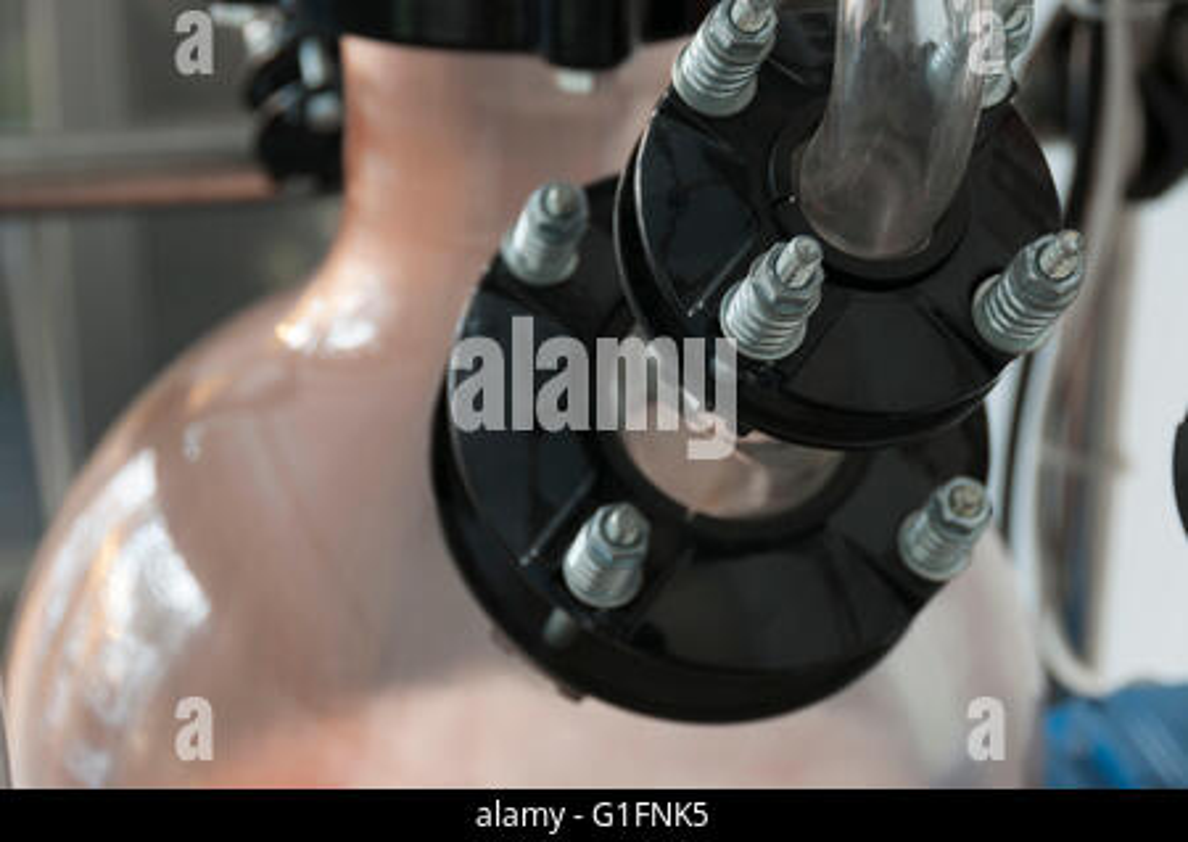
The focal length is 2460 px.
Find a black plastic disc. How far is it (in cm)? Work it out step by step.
Location: (698, 568)
Endpoints: (439, 421), (893, 642)
Apparent span = sqrt((893 - 439)^2 + (642 - 421)^2) = 505 px
Real span ≈ 12.3 cm
Depth = focal length * real span / apparent span = 2460 * 12.3 / 505 = 59.9 cm
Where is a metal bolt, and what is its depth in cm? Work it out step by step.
Location: (774, 302)
Endpoints: (743, 352), (811, 238)
Apparent span = sqrt((811 - 743)^2 + (352 - 238)^2) = 133 px
Real span ≈ 2.7 cm
Depth = focal length * real span / apparent span = 2460 * 2.7 / 133 = 49.9 cm
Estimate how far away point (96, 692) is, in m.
0.696
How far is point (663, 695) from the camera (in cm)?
60.7
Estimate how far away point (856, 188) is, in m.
0.523
